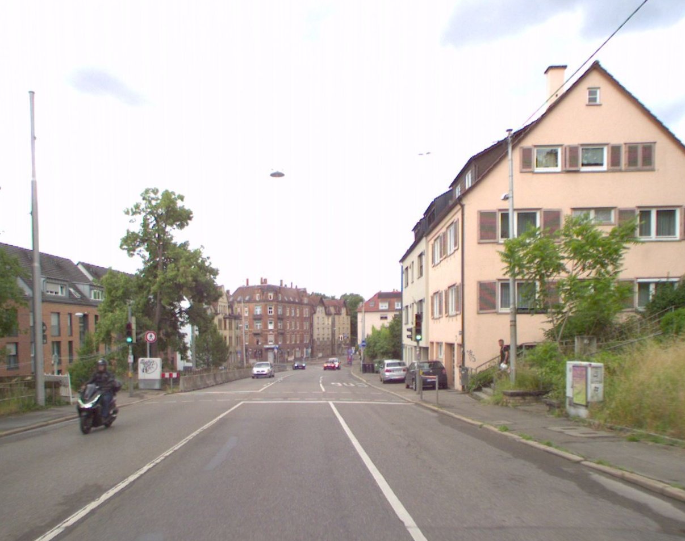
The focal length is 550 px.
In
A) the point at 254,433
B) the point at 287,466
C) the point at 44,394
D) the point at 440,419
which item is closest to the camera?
the point at 287,466

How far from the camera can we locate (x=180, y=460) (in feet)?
26.6

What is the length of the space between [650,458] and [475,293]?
52.2ft

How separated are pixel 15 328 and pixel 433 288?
71.3 ft

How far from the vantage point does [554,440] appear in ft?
33.4

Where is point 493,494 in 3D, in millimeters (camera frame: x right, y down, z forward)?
(1722, 2549, 6176)

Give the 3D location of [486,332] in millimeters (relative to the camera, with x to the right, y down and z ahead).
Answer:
(6045, 2728, 23978)

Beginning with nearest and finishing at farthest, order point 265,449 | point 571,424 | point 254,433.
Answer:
point 265,449 → point 254,433 → point 571,424

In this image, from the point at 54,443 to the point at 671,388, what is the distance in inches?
460

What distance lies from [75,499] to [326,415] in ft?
33.0

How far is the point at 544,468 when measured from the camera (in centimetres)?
807

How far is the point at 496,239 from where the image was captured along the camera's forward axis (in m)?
24.3

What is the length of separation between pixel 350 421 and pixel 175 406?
8540 mm

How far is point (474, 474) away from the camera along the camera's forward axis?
730 centimetres

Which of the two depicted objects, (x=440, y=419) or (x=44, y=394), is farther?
(x=44, y=394)

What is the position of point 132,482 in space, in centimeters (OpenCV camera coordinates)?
(-275, 269, 663)

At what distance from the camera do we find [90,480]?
6.80 meters

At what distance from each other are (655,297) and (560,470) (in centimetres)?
1835

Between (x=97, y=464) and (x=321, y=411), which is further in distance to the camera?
(x=321, y=411)

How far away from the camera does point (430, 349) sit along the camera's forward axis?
33.1m

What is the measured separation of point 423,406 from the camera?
19.2 meters

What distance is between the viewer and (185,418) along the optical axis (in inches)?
569

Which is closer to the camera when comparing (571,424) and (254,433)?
(254,433)
